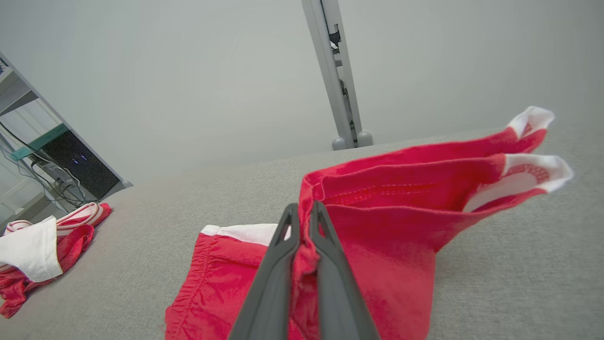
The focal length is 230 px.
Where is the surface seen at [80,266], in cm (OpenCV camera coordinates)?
(-33.6, 14.9, 34.2)

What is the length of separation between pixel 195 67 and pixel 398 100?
20.46 inches

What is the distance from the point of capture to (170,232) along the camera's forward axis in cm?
32.8

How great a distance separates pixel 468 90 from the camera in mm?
500

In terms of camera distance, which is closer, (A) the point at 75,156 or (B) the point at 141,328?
(B) the point at 141,328

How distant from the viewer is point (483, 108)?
0.514 meters

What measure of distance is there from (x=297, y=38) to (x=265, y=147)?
1.042 ft

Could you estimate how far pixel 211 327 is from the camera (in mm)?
181

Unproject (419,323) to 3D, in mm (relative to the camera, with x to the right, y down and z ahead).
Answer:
(77, 100, 148)

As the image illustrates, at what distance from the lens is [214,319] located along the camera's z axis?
183 millimetres

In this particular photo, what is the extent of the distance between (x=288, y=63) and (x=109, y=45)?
49.9 centimetres

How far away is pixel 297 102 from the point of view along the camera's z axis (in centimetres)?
60.6

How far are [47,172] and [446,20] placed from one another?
1872mm

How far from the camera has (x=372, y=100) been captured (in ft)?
1.853

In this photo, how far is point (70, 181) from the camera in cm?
127.4

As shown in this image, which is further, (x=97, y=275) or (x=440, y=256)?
(x=97, y=275)

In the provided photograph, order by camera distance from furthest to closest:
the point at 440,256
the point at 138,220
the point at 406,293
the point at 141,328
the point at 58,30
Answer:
the point at 58,30
the point at 138,220
the point at 141,328
the point at 440,256
the point at 406,293

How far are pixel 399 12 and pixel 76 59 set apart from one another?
877mm

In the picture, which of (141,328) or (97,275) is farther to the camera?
(97,275)

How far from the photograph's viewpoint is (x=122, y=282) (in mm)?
280

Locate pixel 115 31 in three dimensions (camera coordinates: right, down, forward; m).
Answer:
(-0.479, -0.356, 0.580)

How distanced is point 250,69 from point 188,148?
37.9 centimetres

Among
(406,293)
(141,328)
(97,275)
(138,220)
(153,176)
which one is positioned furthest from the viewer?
(153,176)
